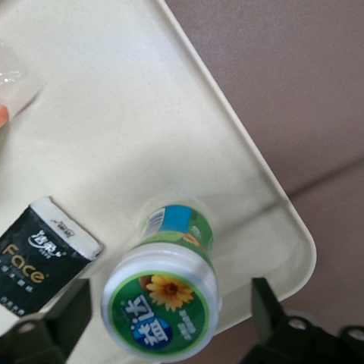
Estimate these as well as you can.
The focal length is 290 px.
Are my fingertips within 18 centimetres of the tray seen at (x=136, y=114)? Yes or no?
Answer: yes
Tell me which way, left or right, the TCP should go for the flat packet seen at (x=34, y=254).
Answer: left
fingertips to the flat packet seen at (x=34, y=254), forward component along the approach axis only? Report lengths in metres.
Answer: 0.034 metres from the fingertips.
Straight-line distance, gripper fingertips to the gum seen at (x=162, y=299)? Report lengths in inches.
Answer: 1.0 inches.
